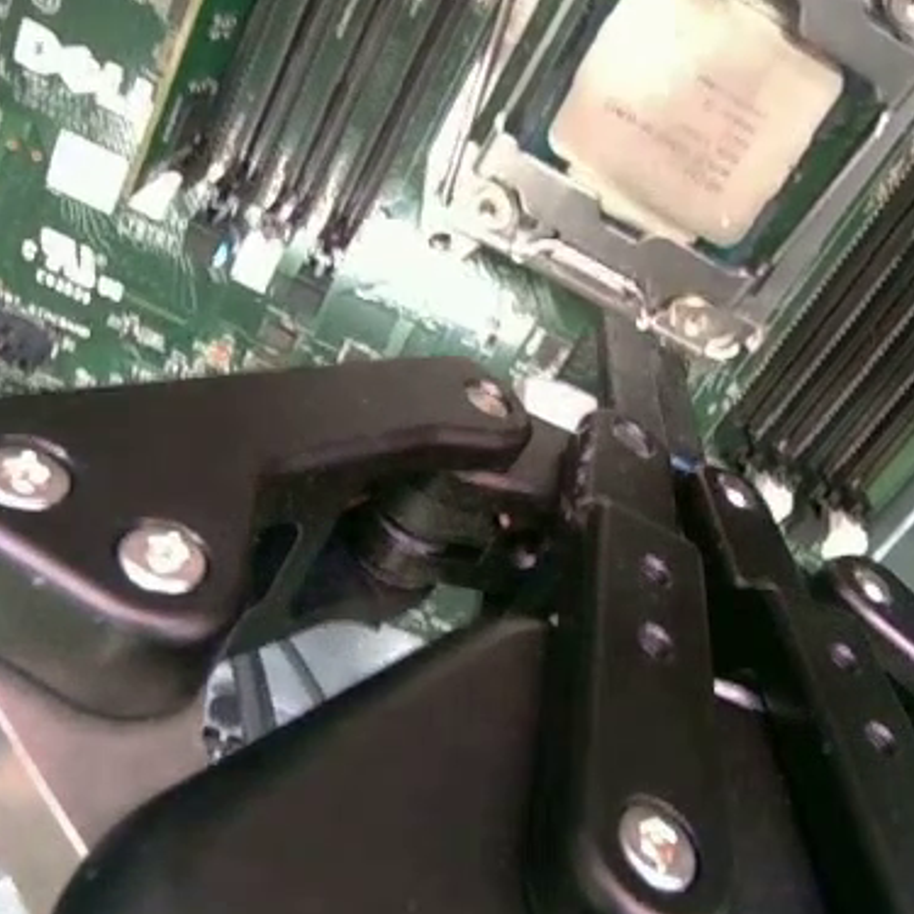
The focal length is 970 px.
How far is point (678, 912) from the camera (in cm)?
6.1
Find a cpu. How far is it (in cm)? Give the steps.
Location: (700, 93)
Endpoints: (626, 216), (753, 8)
Span in pixels = sqrt((753 - 626)^2 + (216 - 8)^2) = 244 px
Actual span: about 4.3 cm
Distance = focal length * actual span / span in pixels = 970 * 4.3 / 244 = 17.1 cm
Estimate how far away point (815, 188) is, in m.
0.186
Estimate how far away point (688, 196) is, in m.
0.183
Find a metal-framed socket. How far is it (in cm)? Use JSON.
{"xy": [510, 191], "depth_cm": 18.6}
